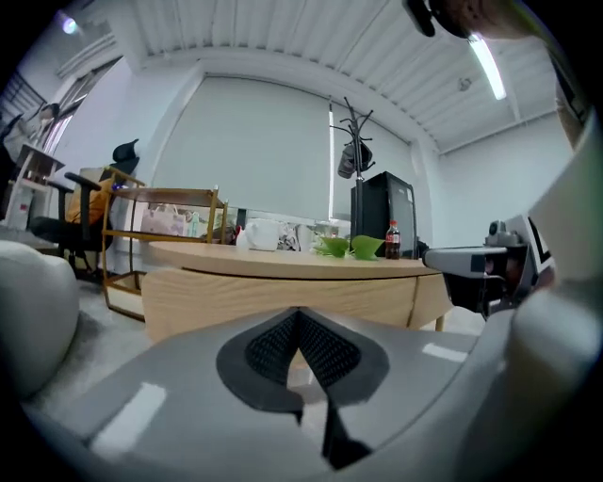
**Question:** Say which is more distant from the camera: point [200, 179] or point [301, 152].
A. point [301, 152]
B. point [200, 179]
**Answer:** A

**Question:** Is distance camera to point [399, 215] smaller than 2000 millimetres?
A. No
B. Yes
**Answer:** B

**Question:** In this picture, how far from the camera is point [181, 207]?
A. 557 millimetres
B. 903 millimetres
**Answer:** B

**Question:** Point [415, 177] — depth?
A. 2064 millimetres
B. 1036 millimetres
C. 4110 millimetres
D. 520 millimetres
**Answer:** A

